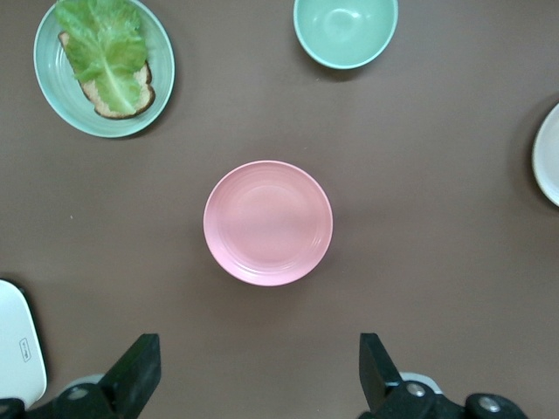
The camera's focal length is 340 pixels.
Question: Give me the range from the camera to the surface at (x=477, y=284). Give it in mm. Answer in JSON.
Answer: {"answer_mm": 559}

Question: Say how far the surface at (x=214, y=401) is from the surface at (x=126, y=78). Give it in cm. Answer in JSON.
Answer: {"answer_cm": 56}

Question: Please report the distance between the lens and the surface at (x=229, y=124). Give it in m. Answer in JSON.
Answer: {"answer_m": 0.52}

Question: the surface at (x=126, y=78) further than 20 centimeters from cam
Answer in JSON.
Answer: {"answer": true}

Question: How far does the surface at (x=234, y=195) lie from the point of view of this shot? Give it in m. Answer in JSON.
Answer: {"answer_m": 0.53}

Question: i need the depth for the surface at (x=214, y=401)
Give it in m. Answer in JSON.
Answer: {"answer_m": 0.61}

